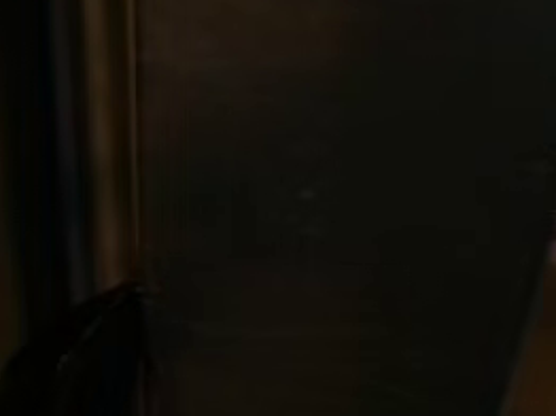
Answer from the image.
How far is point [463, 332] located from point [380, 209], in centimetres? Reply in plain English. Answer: The real-world distance between point [463, 332] and point [380, 209] is approximately 2.2cm.
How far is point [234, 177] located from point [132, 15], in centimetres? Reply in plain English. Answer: The real-world distance between point [234, 177] and point [132, 15] is approximately 2.2cm.
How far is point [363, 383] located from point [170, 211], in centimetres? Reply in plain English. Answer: The real-world distance between point [363, 383] and point [170, 211] is approximately 3.8cm.
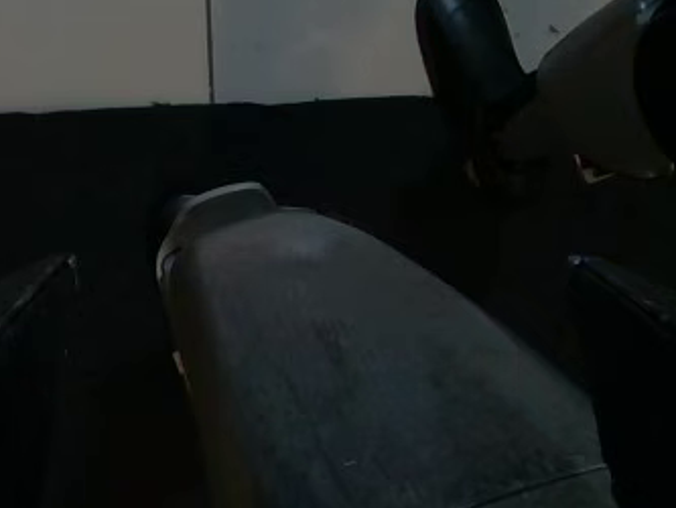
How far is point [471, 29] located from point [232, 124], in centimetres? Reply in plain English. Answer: The real-world distance between point [471, 29] and point [232, 124] is approximately 19.1cm.
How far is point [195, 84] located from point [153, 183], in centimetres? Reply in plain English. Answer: The real-world distance between point [195, 84] and point [153, 183] is approximately 8.0cm.
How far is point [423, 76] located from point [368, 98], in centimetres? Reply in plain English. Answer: The real-world distance between point [423, 76] and point [368, 98] is approximately 4.7cm.
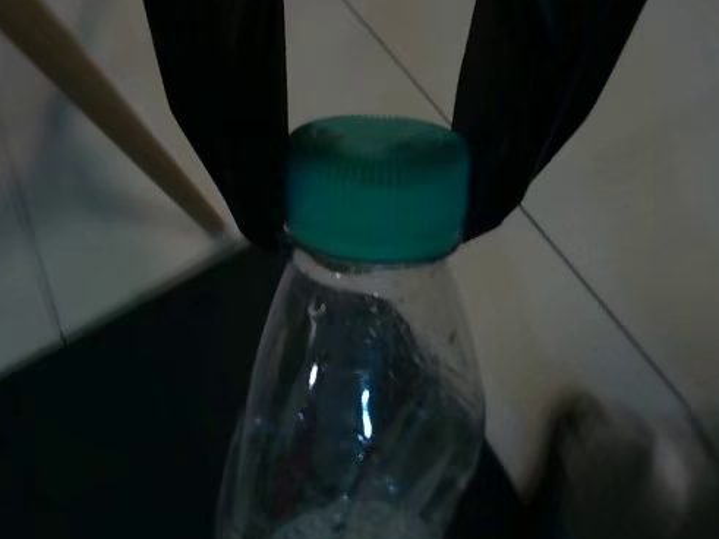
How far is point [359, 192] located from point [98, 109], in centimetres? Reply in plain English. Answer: The real-world distance between point [359, 192] and point [98, 109] is approximately 47.1cm.
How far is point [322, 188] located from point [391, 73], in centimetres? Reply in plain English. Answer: The real-world distance between point [322, 188] and point [391, 73] is approximately 75.4cm.
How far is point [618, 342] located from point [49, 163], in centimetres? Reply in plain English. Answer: The real-world distance between point [618, 342] and point [49, 163] is approximately 75.4cm.
